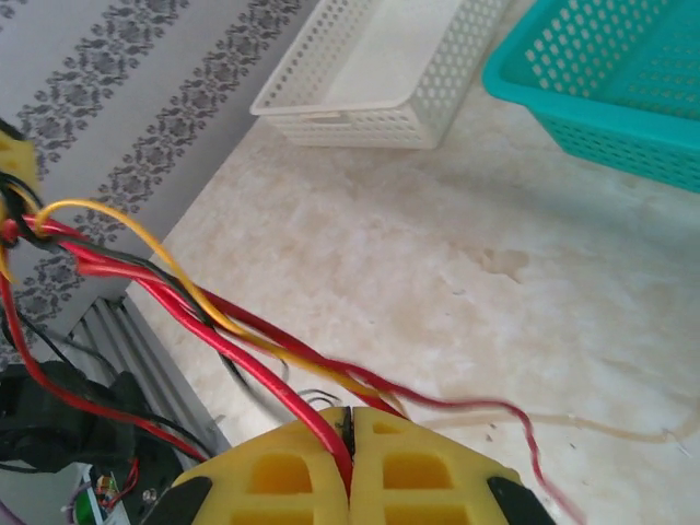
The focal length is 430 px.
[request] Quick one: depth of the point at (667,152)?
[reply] 259 mm
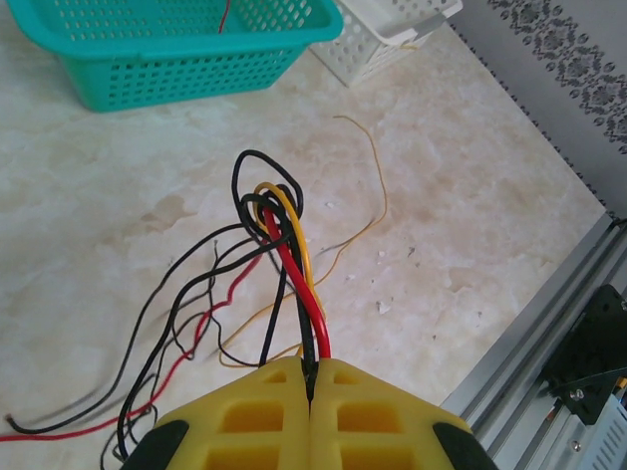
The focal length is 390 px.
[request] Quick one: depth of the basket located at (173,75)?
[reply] 324 mm
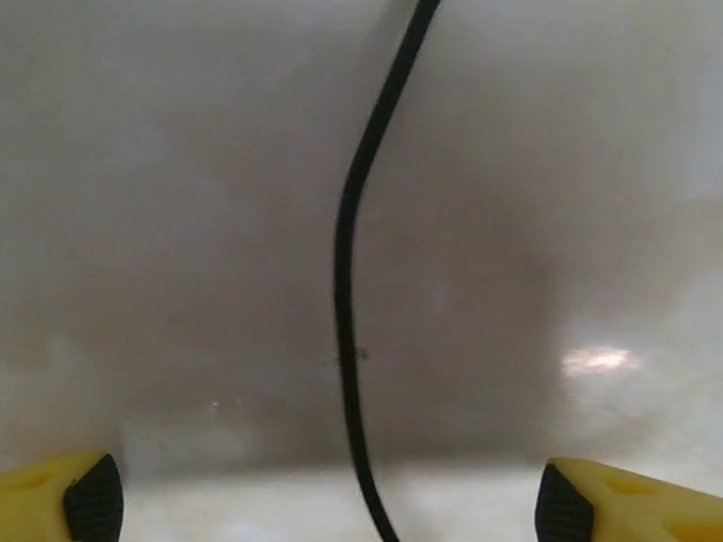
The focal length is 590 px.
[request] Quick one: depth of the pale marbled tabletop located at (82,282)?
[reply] 83 mm
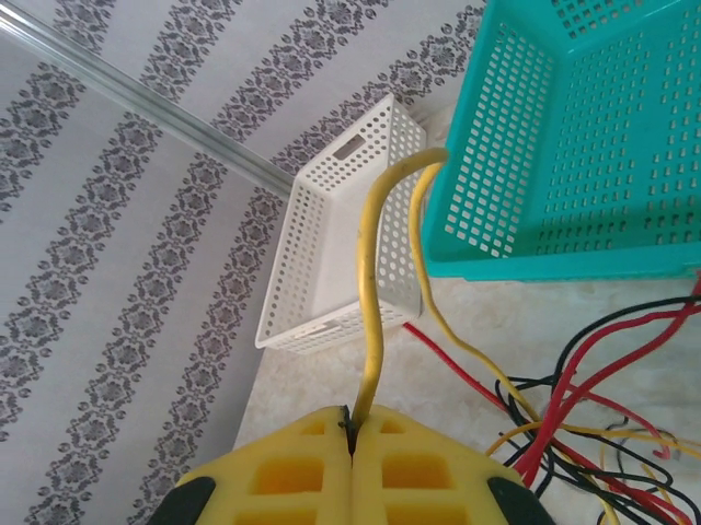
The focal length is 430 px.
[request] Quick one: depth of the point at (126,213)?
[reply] 733 mm
